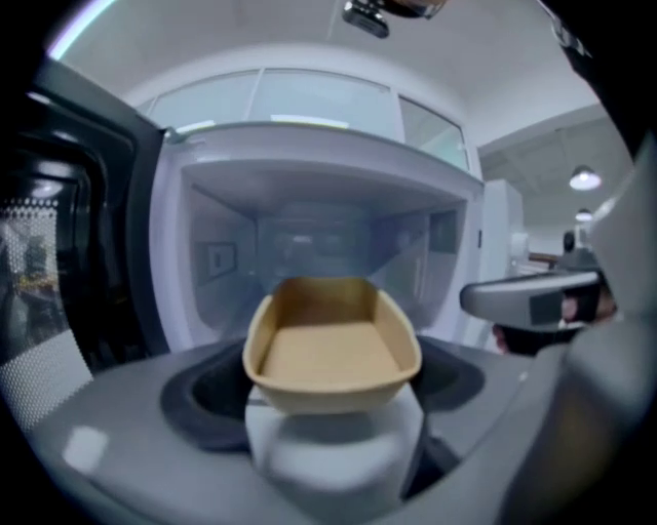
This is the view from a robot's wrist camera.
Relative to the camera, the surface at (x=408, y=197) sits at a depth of 163 millimeters.
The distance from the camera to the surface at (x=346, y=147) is 101 millimeters.
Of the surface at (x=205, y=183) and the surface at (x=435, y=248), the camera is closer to the surface at (x=205, y=183).
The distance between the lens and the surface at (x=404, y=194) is 154 millimeters.
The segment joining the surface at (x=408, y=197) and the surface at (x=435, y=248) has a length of 80 millimeters.
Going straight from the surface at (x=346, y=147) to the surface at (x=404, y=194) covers 89 millimeters.
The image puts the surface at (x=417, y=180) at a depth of 118 millimeters.
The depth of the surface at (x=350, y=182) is 136 millimeters.
